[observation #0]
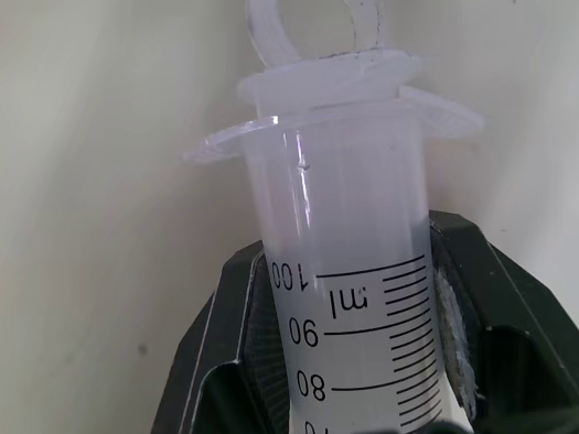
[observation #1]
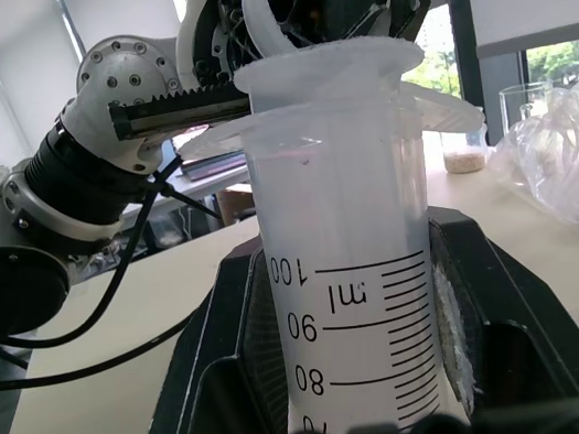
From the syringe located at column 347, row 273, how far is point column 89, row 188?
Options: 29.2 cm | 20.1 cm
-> 20.1 cm
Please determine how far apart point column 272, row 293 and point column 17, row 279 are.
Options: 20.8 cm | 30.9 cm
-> 20.8 cm
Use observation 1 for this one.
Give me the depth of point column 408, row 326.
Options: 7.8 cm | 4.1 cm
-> 7.8 cm
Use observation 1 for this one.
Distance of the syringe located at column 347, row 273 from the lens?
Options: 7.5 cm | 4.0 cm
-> 7.5 cm
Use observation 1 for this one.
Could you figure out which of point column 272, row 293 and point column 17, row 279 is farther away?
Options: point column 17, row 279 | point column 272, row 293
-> point column 17, row 279
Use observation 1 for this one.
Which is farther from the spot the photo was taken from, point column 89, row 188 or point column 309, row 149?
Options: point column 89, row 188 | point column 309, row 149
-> point column 89, row 188
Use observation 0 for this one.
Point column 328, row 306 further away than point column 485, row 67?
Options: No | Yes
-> No
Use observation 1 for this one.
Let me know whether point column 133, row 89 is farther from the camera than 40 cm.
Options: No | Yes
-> No
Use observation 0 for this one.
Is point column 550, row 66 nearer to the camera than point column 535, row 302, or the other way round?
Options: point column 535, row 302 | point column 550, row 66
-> point column 535, row 302
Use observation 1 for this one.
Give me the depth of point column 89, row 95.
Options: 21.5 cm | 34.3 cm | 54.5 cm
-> 21.5 cm
